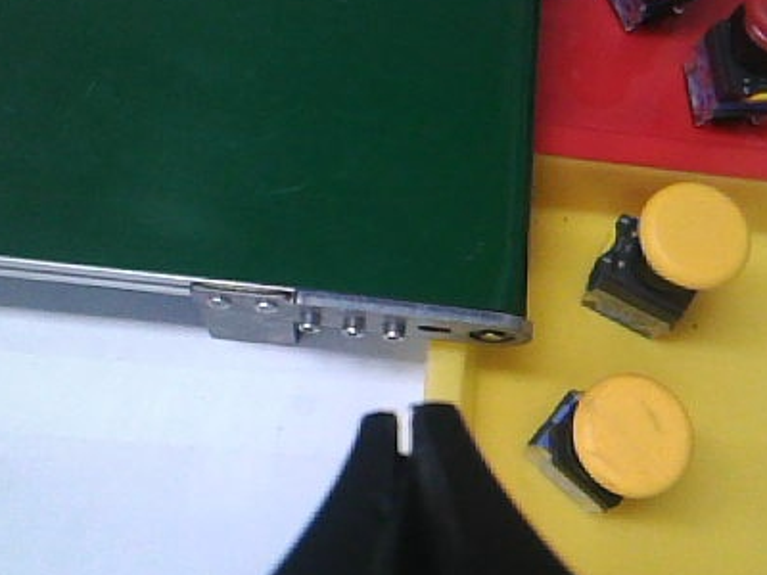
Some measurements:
Query: Is the yellow button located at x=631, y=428 too broad to fit between fingers with a 8.3 centimetres opening?
Result: nope
Query: The camera is staying still. Which way should the yellow button move so it's centred from side to side in the photo?
Result: left
